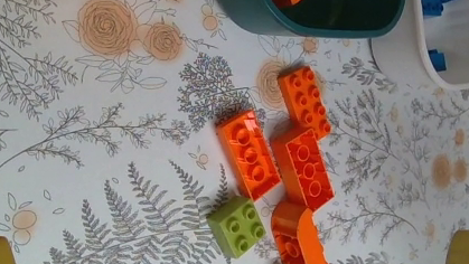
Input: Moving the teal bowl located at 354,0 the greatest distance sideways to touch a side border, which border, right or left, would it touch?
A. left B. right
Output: A.
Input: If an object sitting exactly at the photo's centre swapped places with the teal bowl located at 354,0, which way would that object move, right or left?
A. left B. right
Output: B.
